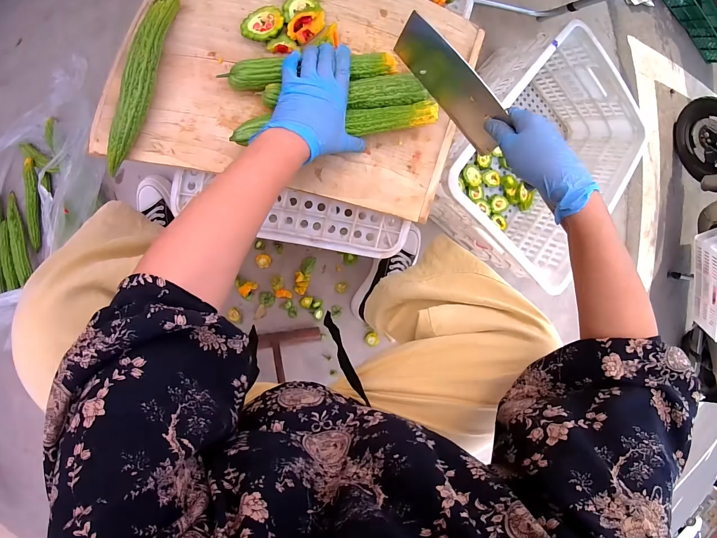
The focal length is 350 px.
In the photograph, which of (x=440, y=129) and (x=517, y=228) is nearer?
(x=440, y=129)

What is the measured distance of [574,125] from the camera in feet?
2.720

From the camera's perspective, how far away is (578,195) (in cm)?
25.0

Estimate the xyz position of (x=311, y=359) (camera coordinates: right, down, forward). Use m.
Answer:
(-0.126, 0.234, 0.887)

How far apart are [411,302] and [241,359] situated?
0.417 metres

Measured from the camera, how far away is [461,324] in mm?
480

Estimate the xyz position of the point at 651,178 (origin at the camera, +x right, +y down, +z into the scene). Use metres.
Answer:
(1.137, -0.415, 0.983)

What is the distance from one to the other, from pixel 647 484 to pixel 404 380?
33.6 centimetres

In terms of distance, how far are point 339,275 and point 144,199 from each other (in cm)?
52.3

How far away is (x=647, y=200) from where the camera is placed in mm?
1015

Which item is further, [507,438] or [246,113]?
[246,113]

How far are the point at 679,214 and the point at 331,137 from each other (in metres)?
1.683

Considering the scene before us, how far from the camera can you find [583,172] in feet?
0.838

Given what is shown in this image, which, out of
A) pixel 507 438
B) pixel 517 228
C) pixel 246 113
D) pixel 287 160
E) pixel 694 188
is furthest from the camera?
pixel 694 188

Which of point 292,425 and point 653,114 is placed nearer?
point 292,425

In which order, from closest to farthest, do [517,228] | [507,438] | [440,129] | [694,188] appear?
[507,438], [440,129], [517,228], [694,188]

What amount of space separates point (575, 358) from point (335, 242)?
35.3 cm

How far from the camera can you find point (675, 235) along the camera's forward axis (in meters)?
1.121

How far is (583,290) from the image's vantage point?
283mm

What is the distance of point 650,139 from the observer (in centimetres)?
94.6

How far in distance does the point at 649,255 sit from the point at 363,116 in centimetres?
140.2

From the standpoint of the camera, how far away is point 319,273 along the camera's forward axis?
84.0 centimetres

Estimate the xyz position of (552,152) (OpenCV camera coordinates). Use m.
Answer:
(0.170, -0.111, 0.266)
